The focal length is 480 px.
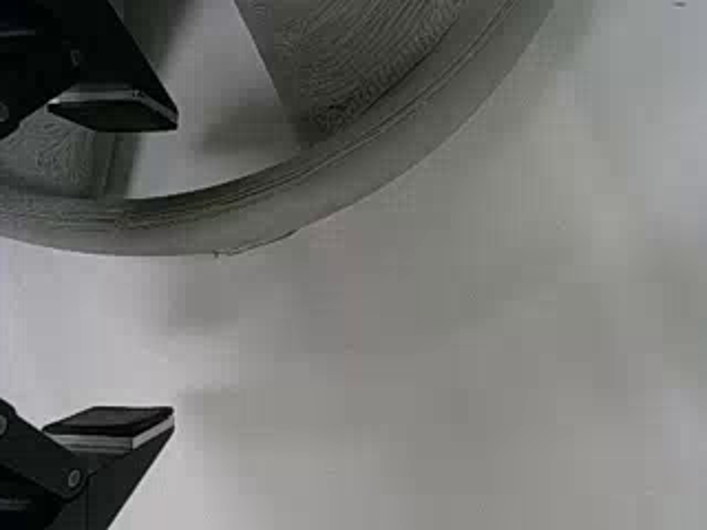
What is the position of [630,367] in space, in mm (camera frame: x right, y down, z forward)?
(97, 36, 158)

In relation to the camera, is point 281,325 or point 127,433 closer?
point 127,433

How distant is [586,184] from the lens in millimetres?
163

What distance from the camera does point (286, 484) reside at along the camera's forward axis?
0.576 feet

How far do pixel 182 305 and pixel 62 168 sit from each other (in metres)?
0.061

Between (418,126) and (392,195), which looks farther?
(392,195)

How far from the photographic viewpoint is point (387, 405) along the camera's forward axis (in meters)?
0.171

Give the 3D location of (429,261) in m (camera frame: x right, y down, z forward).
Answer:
(0.028, -0.001, 0.170)

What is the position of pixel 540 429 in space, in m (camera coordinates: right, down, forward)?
(0.066, 0.058, 0.162)

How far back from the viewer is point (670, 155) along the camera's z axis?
15.9cm

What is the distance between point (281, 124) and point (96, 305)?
0.323 ft

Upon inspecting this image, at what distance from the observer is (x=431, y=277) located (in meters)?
0.170

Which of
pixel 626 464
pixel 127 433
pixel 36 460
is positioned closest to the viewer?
pixel 36 460

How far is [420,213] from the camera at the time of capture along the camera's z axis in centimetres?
17.1

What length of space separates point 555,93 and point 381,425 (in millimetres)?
135

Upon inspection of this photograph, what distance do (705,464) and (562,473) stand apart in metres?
0.049

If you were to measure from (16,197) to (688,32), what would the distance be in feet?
0.741

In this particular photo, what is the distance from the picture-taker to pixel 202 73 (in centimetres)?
18.3

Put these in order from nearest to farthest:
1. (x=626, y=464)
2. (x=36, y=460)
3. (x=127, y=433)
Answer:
(x=36, y=460)
(x=127, y=433)
(x=626, y=464)

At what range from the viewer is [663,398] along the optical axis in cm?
15.6

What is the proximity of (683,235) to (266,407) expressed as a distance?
0.161m

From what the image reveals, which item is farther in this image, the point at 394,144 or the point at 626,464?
the point at 626,464

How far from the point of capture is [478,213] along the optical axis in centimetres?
16.8
